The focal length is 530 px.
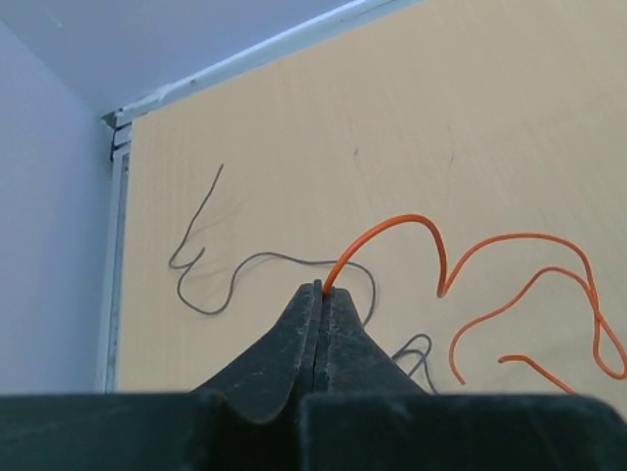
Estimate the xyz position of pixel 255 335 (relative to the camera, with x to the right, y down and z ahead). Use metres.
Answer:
(-0.041, 0.071, 0.380)

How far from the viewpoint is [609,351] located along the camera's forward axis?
0.945ft

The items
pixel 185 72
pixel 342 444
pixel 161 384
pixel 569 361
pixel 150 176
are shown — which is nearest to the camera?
pixel 342 444

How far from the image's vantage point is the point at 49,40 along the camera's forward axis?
541 mm

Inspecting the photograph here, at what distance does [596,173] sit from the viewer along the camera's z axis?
34.6cm

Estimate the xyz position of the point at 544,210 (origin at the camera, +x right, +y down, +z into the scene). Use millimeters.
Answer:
(155, -17, 346)

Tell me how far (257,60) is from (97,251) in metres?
0.250

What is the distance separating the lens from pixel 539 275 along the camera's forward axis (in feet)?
1.069

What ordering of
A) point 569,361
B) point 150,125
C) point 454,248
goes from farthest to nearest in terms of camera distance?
1. point 150,125
2. point 454,248
3. point 569,361

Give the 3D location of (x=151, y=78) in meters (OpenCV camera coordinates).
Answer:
(-0.176, -0.171, 0.591)

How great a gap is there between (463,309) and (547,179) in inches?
4.40

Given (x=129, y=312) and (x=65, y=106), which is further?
(x=65, y=106)

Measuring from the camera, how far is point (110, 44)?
0.554m

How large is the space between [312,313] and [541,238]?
0.870 ft

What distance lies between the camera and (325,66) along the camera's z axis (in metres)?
0.504

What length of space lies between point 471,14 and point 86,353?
44.4cm

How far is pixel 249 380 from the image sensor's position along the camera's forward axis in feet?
0.270

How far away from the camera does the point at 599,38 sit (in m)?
0.403

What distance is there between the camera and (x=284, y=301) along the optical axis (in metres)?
0.385

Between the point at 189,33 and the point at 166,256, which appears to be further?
the point at 189,33

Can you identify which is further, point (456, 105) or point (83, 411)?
point (456, 105)

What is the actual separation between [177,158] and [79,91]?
16.9cm

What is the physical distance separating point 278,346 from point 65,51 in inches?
21.87
